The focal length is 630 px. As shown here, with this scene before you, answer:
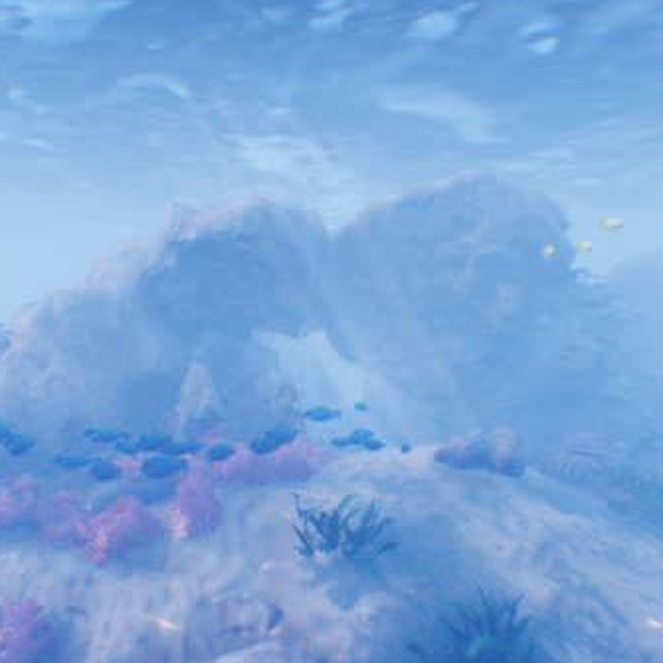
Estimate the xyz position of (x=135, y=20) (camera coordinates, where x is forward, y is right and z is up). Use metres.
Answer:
(16.03, -4.87, 7.49)

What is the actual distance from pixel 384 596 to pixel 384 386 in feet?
56.2

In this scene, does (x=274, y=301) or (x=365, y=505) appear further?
(x=274, y=301)

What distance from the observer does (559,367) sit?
20.1 meters

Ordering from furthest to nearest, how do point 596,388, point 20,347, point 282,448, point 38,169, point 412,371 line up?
1. point 38,169
2. point 412,371
3. point 596,388
4. point 20,347
5. point 282,448

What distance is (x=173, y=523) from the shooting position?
1117cm

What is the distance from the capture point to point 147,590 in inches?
404

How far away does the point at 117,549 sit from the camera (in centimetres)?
1102

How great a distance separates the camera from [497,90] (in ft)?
71.9

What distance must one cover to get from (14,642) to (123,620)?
1727 mm

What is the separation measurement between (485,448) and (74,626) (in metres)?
9.18

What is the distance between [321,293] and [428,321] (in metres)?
3.69

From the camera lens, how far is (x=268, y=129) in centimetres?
2568

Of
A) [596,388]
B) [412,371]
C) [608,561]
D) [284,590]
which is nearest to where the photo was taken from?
[284,590]

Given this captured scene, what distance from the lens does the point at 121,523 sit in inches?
449

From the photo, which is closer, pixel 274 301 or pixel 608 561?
pixel 608 561

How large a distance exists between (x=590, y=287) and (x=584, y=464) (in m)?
8.36

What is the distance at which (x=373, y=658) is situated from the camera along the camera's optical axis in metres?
8.89

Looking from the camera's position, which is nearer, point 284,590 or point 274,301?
point 284,590

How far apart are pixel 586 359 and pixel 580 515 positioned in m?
8.07

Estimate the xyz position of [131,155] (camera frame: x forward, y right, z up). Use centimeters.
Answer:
(2921, -924, 788)

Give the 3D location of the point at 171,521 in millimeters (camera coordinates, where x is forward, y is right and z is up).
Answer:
(11293, -3017, -3577)

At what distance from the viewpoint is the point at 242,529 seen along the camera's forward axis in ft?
37.6
